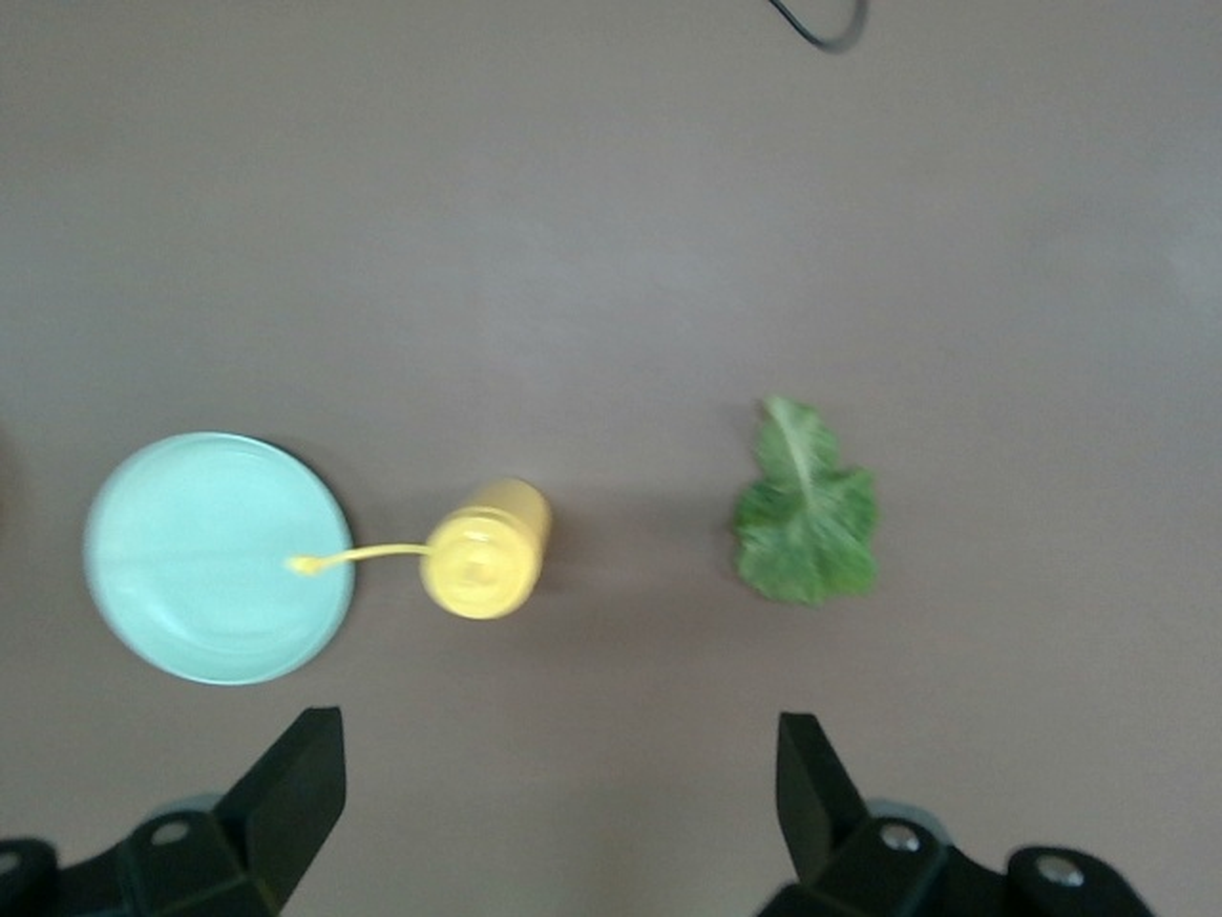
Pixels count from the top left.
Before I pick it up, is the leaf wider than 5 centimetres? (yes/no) Yes.
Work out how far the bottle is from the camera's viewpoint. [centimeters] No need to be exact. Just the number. 42
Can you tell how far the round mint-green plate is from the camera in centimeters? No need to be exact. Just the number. 58
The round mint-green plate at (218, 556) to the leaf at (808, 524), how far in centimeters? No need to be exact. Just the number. 47
